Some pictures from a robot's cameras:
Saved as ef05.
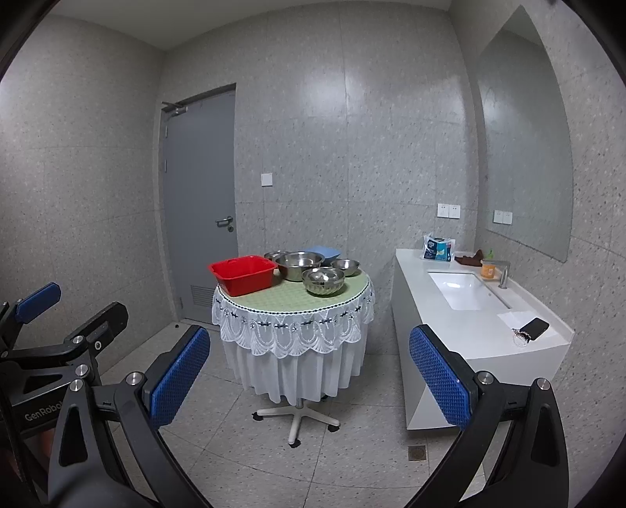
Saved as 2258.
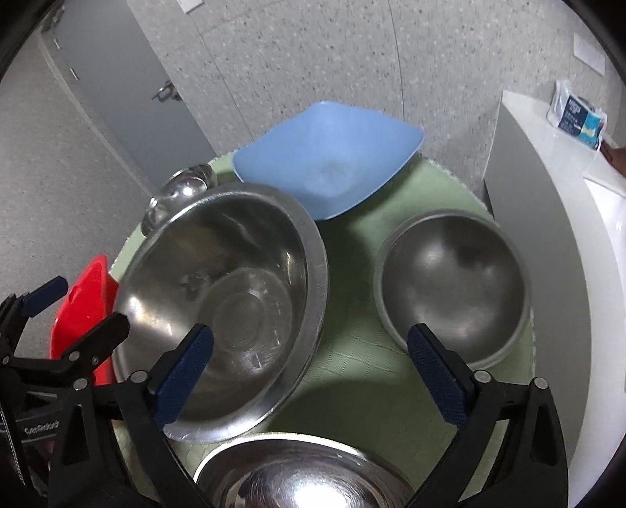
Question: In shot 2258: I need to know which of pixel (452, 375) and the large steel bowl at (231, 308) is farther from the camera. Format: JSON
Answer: {"value": "large steel bowl at (231, 308)"}

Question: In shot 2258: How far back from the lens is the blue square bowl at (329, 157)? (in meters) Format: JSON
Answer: {"value_m": 0.3}

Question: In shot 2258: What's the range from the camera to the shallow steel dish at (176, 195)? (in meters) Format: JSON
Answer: {"value_m": 0.3}

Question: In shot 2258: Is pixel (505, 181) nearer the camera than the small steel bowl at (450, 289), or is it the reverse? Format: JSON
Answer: {"value": "small steel bowl at (450, 289)"}

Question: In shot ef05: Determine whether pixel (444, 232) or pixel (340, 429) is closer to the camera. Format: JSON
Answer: {"value": "pixel (340, 429)"}

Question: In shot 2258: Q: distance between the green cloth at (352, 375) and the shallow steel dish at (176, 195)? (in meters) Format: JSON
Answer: {"value_m": 0.3}

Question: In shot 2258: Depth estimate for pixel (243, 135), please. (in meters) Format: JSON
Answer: {"value_m": 0.9}

